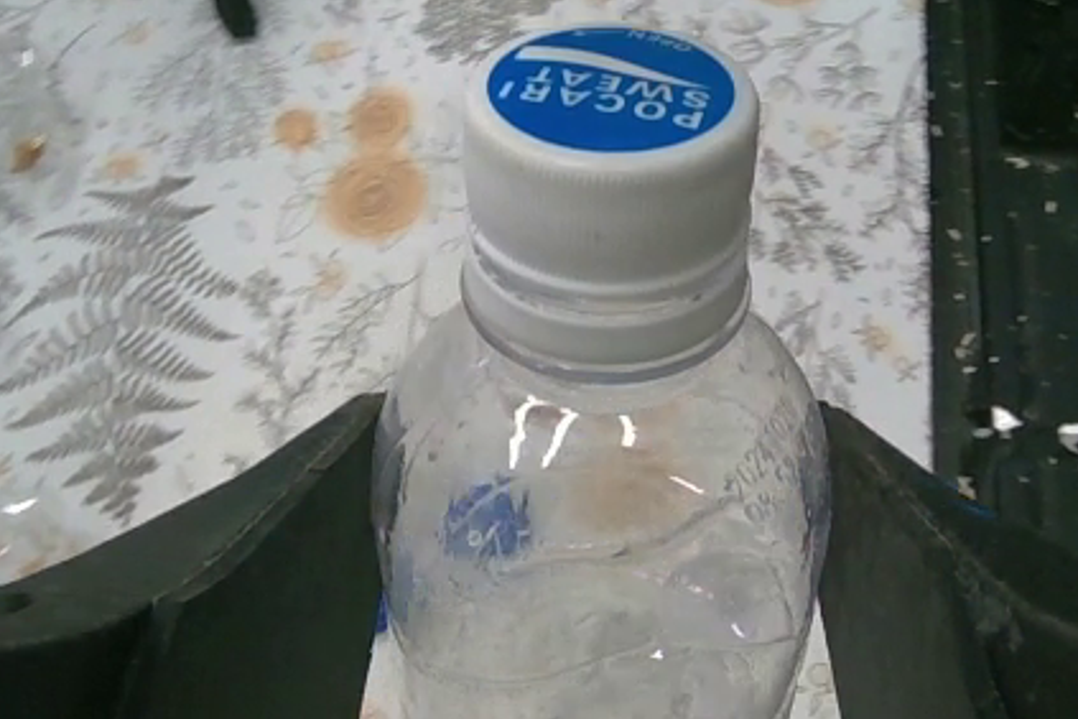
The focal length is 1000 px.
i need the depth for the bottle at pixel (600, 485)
0.110 m.
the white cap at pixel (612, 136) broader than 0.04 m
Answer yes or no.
No.
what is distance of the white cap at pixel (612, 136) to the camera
0.092 m.
